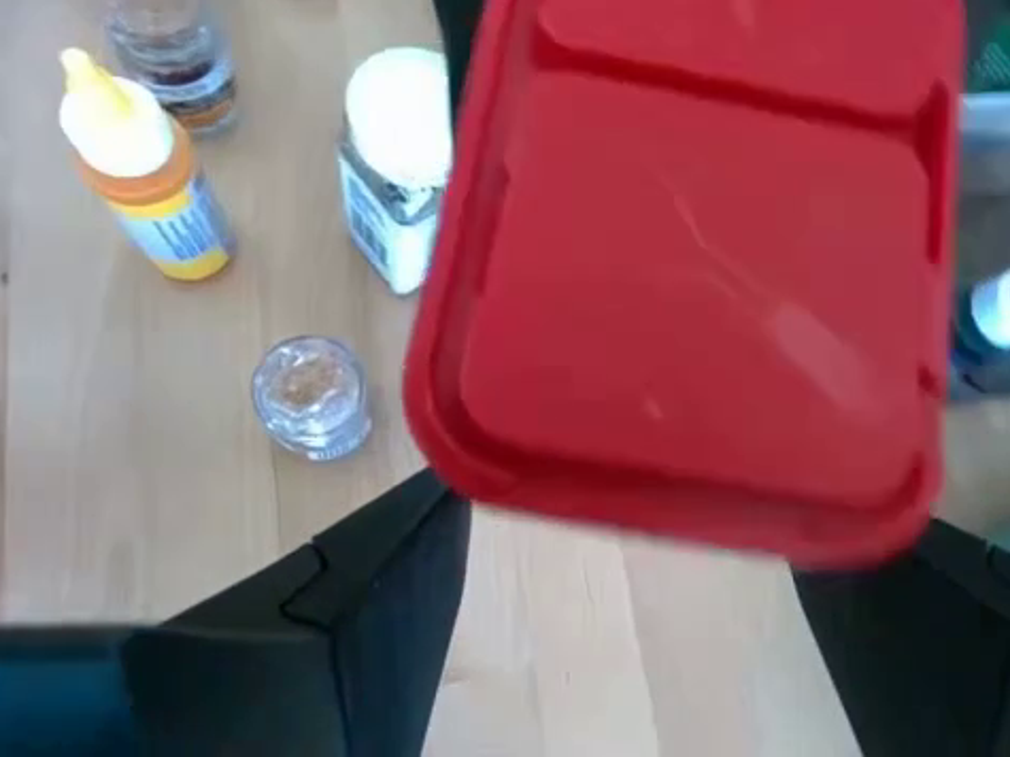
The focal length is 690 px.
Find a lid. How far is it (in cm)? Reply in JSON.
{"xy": [528, 470], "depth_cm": 5.7}
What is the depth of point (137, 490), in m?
0.268
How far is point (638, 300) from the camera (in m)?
0.057
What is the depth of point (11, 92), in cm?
29.6
